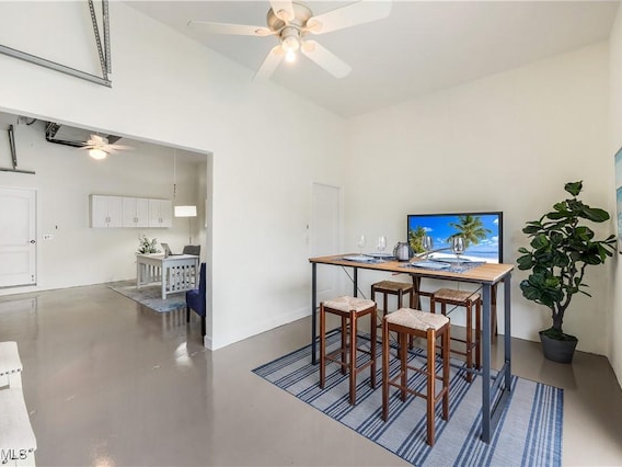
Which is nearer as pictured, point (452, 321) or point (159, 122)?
point (159, 122)

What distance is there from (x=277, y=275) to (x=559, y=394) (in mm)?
3015

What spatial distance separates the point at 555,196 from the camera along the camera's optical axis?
3.44 meters

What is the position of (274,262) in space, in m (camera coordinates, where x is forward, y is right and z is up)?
(4.00, -0.50, -0.39)

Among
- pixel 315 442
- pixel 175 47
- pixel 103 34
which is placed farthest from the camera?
pixel 175 47

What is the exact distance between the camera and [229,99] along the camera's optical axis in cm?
341

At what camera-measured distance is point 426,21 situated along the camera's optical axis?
9.02 ft

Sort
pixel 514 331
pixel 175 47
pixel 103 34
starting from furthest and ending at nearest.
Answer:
pixel 514 331 > pixel 175 47 > pixel 103 34

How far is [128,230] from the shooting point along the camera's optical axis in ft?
24.0

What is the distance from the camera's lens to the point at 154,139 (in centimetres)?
278

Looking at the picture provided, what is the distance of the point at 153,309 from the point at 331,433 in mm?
3814

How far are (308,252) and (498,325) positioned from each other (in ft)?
8.69

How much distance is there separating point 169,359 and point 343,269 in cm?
301

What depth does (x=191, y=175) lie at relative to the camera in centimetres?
850

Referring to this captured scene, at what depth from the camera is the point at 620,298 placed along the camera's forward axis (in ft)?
8.54

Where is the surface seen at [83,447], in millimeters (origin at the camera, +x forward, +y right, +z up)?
(1760, -1388, -1305)

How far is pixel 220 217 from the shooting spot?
3294 millimetres

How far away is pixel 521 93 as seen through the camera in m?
3.60

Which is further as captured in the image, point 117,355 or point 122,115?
point 117,355

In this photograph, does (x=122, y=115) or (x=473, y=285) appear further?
(x=473, y=285)

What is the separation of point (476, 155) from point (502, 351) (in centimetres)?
238

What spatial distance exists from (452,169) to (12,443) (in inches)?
180

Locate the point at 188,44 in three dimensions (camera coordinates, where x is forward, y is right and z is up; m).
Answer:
(3.03, -1.27, 1.96)
